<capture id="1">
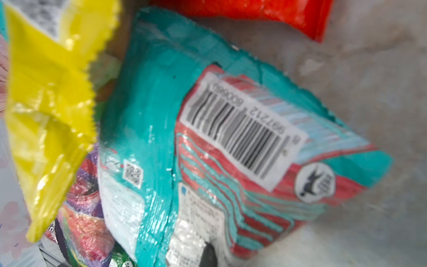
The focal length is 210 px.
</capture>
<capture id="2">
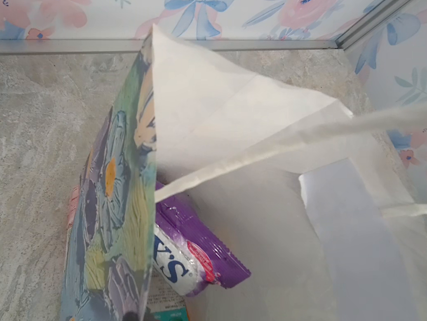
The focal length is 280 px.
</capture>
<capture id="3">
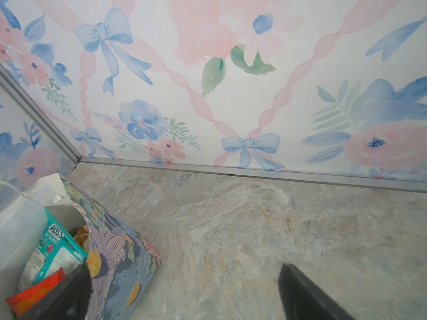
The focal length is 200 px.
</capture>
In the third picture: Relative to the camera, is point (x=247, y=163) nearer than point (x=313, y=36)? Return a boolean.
False
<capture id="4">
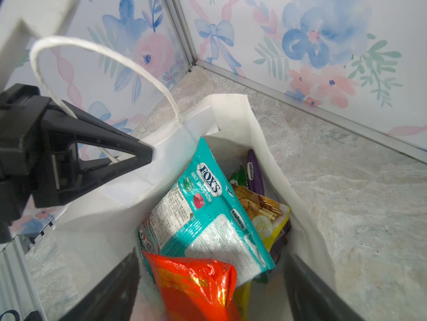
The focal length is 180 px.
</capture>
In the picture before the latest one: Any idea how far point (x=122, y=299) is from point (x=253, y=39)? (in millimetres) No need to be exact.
Just about 455 mm.
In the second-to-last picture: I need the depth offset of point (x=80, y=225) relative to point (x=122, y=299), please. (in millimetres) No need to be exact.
Roughly 64 mm.
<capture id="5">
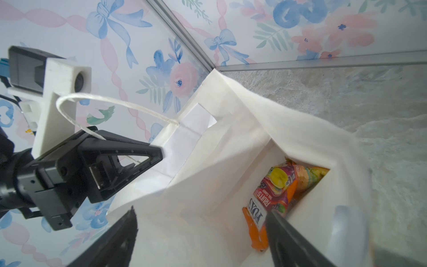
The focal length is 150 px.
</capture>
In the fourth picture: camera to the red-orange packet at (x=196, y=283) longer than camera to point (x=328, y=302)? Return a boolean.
True
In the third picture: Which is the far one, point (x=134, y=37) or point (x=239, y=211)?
Point (x=239, y=211) is more distant.
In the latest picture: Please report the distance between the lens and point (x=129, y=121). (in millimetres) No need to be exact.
I'd say 538 mm.
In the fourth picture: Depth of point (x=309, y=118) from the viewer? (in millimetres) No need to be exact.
It's about 428 mm away.
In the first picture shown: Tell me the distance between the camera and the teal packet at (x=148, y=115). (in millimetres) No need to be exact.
Somewhere near 74 mm.
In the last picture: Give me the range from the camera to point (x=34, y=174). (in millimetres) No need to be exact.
118 mm from the camera.
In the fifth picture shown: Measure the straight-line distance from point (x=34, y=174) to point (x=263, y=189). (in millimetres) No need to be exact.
Roughly 279 mm in a straight line.
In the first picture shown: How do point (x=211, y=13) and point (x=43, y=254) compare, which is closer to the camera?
point (x=211, y=13)
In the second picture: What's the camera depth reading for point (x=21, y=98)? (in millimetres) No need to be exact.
Looks like 318 mm.
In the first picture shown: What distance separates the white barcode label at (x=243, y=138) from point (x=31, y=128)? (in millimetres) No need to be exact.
That's roughly 71 mm.
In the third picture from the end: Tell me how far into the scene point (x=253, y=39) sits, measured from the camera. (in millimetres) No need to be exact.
Estimated at 366 mm.
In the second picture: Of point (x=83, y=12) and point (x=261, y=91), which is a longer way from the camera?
Point (x=83, y=12), it's more distant.
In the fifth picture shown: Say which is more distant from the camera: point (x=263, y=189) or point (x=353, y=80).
Point (x=353, y=80) is the farther one.
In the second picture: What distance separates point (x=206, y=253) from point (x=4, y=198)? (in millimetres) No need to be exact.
approx 247 mm
